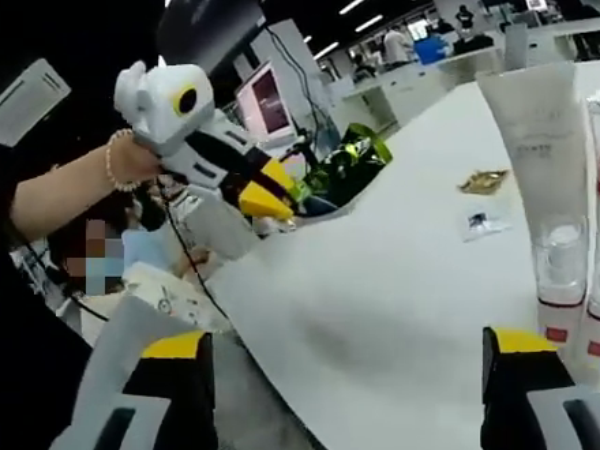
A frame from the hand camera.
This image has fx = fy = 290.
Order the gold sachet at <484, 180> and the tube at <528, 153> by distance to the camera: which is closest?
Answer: Should be the tube.
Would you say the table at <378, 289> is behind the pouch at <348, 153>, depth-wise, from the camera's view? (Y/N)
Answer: Y
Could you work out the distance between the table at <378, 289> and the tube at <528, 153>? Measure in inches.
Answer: That's roughly 9.3 in.
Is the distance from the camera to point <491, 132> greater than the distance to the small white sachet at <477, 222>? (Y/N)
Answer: Y
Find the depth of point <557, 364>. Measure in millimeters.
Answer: Roughly 57 mm.
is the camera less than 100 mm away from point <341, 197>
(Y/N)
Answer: N
